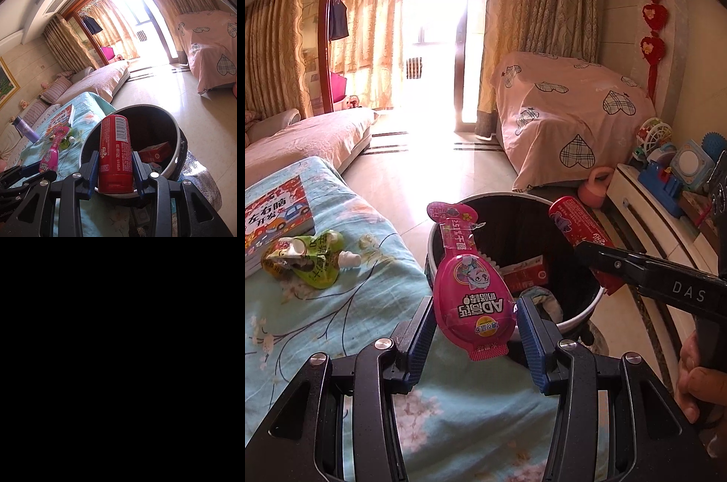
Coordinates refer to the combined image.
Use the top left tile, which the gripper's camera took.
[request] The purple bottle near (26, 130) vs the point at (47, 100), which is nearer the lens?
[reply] The closer one is the purple bottle near (26, 130).
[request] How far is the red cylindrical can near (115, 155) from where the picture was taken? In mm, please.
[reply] Maybe 102 mm.
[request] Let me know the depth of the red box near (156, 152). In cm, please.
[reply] About 23 cm.
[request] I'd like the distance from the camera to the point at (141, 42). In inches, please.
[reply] It's about 106 in away.
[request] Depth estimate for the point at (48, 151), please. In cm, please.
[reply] Around 15 cm.
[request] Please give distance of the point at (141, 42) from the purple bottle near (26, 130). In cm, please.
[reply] It's about 342 cm.
